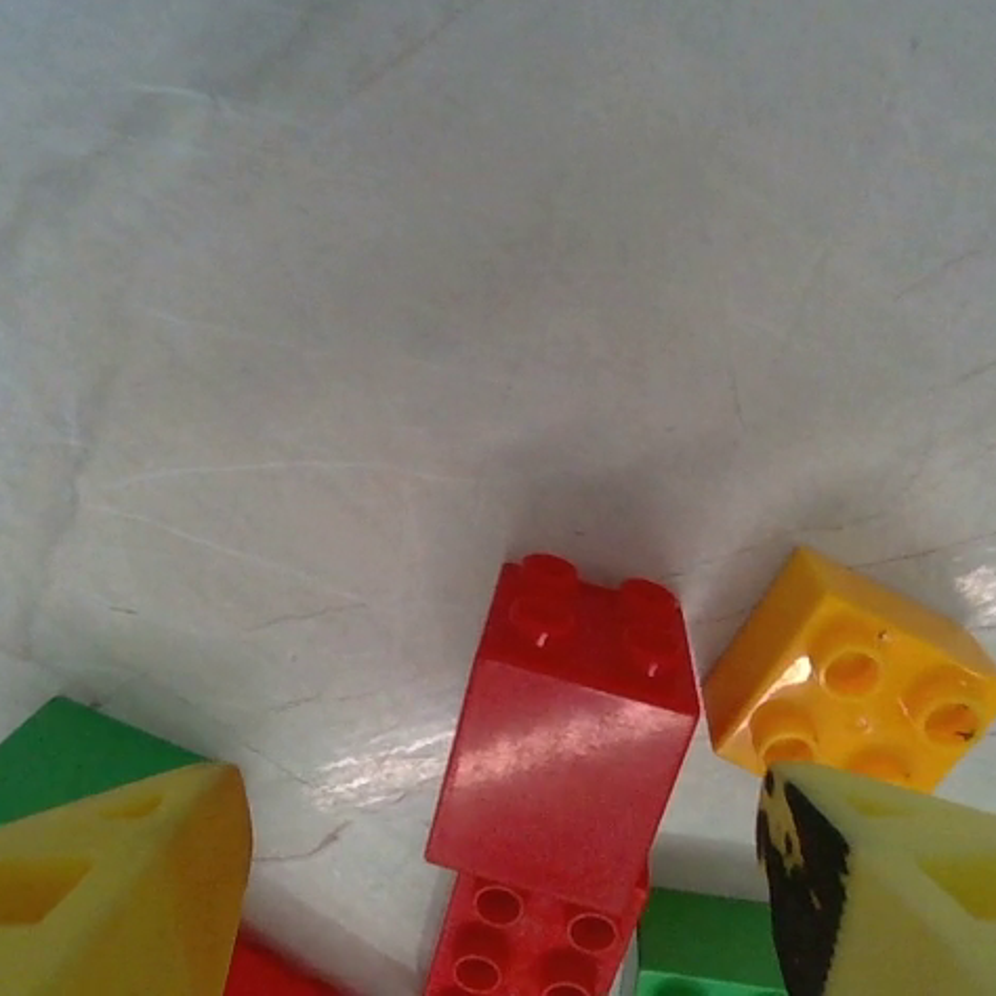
[request] If the red lego at pixel (578, 713) were nudged slightly to the left from the camera's view, would the red lego at pixel (578, 713) and the orange brick at pixel (845, 675) end up closer together or further apart?
[reply] further apart
[request] Someone meant to say 'the right one' of the orange brick at pixel (845, 675) and the green lego at pixel (70, 753), as the camera sees them, but said 'the left one' by mistake. Which did they intend, the orange brick at pixel (845, 675) or the green lego at pixel (70, 753)?
[reply] the orange brick
[request] If a plate must go to the left of both the red lego at pixel (578, 713) and the green lego at pixel (70, 753) in the image, which one must it go beside, the green lego at pixel (70, 753) or the red lego at pixel (578, 713)?
[reply] the green lego
